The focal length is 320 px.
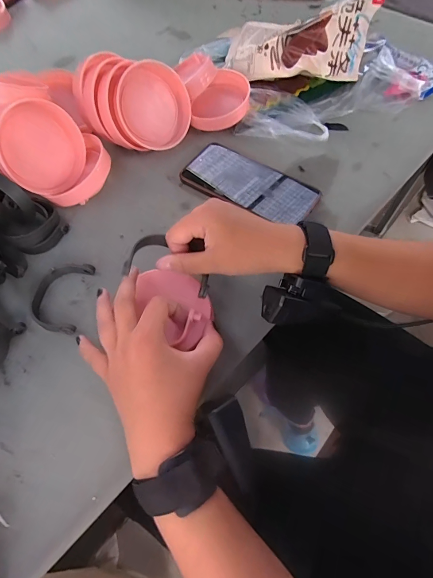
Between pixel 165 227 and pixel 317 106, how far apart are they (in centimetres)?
29.8

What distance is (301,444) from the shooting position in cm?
78.5

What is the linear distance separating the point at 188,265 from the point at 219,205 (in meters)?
0.06

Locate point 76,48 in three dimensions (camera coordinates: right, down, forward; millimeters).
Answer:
(-258, -443, 596)

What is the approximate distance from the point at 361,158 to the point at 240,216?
24.4 cm

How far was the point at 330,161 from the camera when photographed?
0.43 metres

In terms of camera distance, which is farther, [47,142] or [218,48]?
[218,48]

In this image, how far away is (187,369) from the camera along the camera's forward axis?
0.25 metres

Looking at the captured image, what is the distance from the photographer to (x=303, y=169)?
0.41 m

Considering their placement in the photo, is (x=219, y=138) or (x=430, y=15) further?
(x=430, y=15)

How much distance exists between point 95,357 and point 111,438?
0.07m

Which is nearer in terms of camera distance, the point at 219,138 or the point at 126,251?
the point at 126,251

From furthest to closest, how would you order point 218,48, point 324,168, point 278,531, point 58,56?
point 58,56 > point 218,48 > point 324,168 > point 278,531

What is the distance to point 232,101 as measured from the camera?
1.508 feet

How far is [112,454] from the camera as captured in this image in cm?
28.3

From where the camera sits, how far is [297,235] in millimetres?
293

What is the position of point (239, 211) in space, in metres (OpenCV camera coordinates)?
(0.021, -0.071, 0.295)

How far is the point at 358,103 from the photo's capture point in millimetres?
477

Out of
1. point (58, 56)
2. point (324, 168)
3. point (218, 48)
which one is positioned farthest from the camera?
point (58, 56)

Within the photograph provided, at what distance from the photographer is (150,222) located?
38.5 centimetres

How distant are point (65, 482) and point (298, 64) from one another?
0.56 metres

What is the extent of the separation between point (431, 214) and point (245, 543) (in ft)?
4.33

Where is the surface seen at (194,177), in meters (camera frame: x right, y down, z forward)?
(-0.028, -0.141, 0.411)
